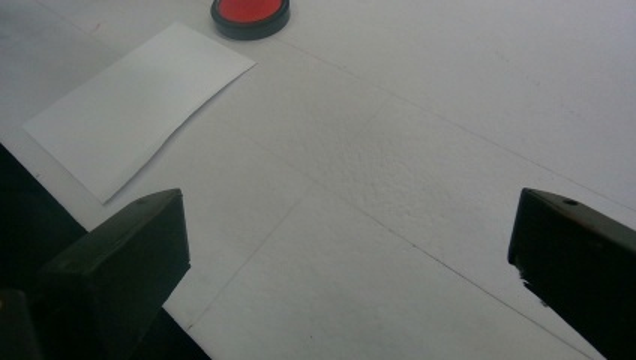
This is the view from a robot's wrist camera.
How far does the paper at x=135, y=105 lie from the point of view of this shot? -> around 9.6 inches
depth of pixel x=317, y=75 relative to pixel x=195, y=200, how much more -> around 2.0 inches
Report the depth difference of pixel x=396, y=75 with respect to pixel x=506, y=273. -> around 3.0 inches
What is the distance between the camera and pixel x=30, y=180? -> around 8.5 inches
